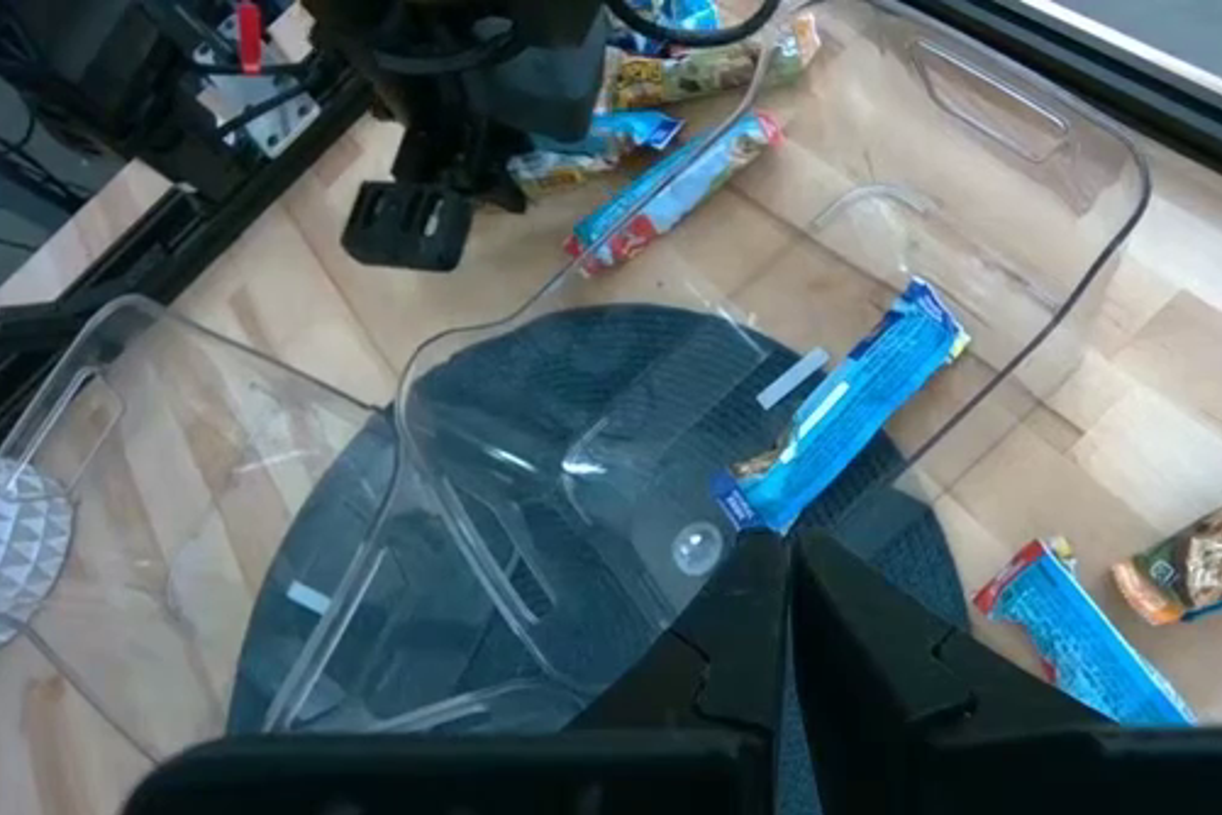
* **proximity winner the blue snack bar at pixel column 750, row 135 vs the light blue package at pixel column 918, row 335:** The light blue package.
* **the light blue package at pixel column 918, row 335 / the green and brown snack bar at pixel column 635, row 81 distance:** 23.8 centimetres.
